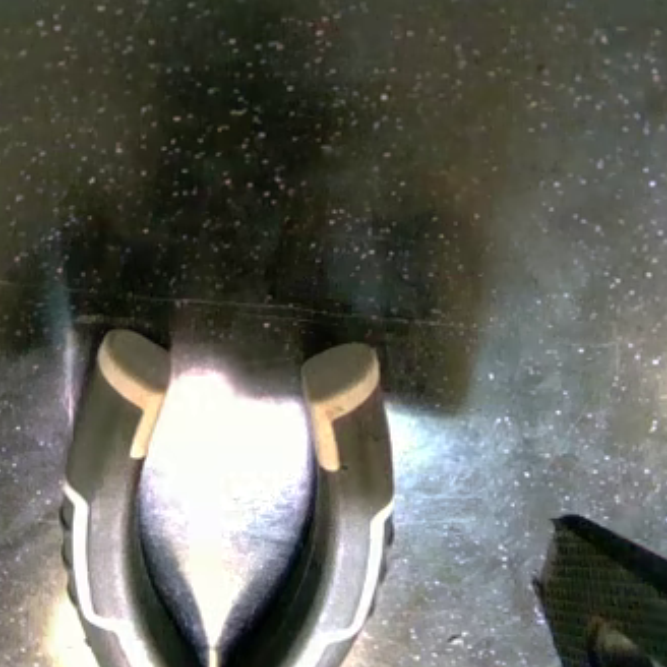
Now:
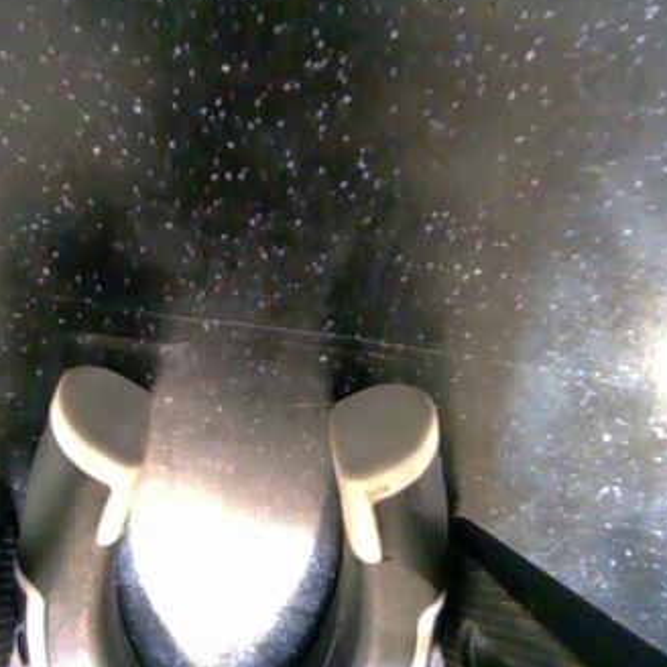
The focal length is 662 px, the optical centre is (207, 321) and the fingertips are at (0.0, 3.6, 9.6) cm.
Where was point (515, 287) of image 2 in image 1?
[401, 262]
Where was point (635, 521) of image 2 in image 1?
[526, 446]
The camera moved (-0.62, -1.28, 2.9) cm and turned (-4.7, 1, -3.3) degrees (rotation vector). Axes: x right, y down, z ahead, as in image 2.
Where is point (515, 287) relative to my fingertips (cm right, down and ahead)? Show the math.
Same point in image 1: (401, 262)
Lens distortion: small
Corrected for the turn = (401, 262) rotated by (4.7, -1, 3.3) degrees = (395, 218)
Disparity in x = 395 - 515 = -120 px
Pixels from centre = 395 - 207 = 188 px
Depth = (focal length * move right - pixels from centre * move ahead) / disparity = (662 * (-0.62) - 188 * 2.9) / (-120) = (-410.44 - 545.2) / (-120) = -955.64 / (-120) = 8.0 cm
Right of the camera = (x - centre x) * depth / focal length = (515 - 207) * 8.0 / 662 = 3.7 cm
Down from the camera = (y - centre y) * depth / focal length = (287 - 321) * 8.0 / 662 = -0.4 cm
Offset = (right, down, depth) - fingertips = (3.7, -0.4, 8.0) - (0.0, 3.6, 9.6) = (3.7, -4.0, -1.6) cm
Would closing now pinch that exact spot? no
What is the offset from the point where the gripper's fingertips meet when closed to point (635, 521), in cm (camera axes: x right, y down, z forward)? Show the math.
Same point in image 1: (526, 446)
Lens distortion: small
Corrected for the turn = (526, 446) rotated by (4.7, -1, 3.3) degrees = (502, 407)
Disparity in x = 502 - 635 = -133 px
Pixels from centre = 502 - 207 = 295 px
Depth = (focal length * move right - pixels from centre * move ahead) / disparity = (662 * (-0.62) - 295 * 2.9) / (-133) = (-410.44 - 855.5) / (-133) = -1265.94 / (-133) = 9.5 cm
Right of the camera = (x - centre x) * depth / focal length = (635 - 207) * 9.5 / 662 = 6.1 cm
Down from the camera = (y - centre y) * depth / focal length = (521 - 321) * 9.5 / 662 = 2.9 cm
Offset = (right, down, depth) - fingertips = (6.1, 2.9, 9.5) - (0.0, 3.6, 9.6) = (6.1, -0.7, -0.1) cm
Would closing now pinch that exact spot? no
